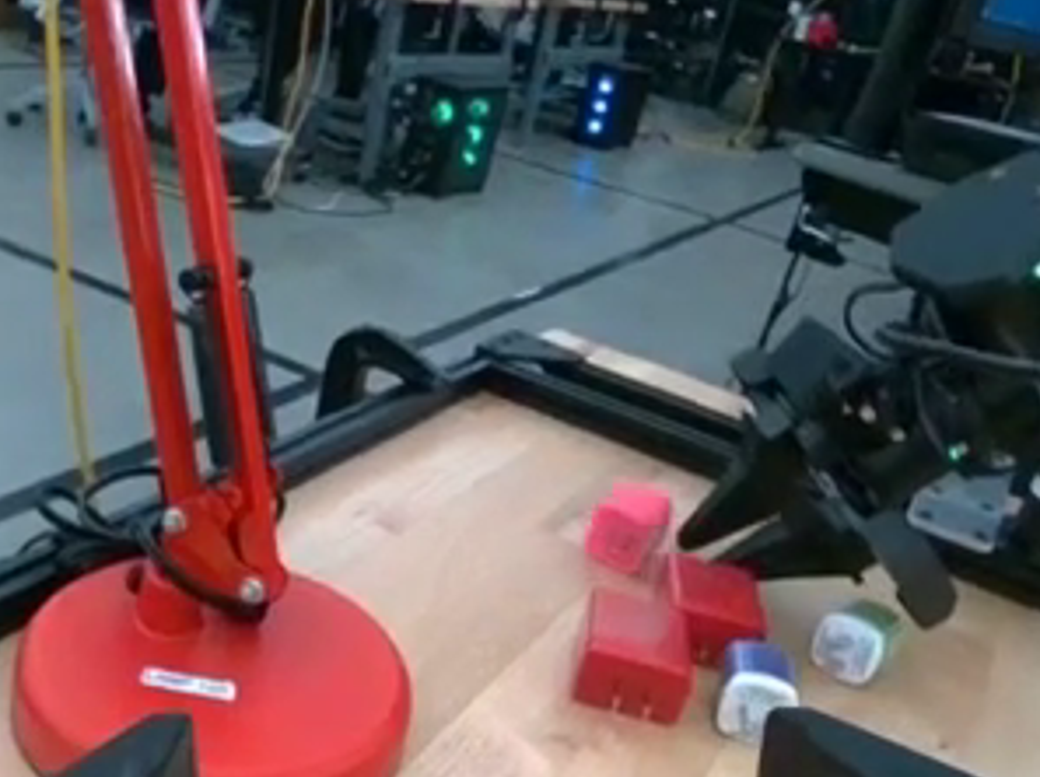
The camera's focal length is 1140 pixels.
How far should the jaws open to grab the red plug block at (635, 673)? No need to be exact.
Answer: 4cm
